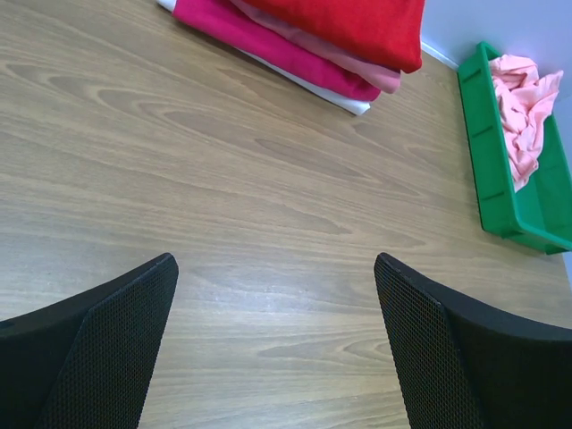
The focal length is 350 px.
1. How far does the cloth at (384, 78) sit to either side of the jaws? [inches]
right: 4.4 in
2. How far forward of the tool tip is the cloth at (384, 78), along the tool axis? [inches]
11.1 in
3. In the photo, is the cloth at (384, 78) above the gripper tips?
yes
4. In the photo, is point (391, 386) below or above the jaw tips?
below
